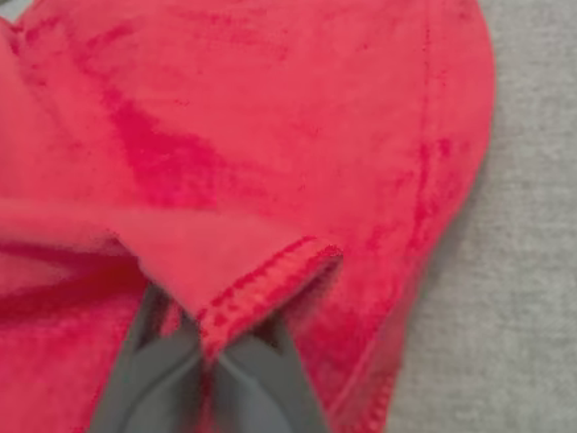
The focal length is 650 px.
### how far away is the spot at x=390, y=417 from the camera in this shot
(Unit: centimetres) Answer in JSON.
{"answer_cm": 11.9}

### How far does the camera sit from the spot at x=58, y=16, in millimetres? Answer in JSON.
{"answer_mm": 236}

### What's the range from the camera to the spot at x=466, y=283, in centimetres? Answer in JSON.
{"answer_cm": 13.4}

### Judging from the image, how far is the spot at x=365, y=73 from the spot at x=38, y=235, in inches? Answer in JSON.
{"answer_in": 3.9}

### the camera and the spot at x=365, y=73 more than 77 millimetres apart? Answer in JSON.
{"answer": true}

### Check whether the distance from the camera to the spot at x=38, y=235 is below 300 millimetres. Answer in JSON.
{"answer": true}

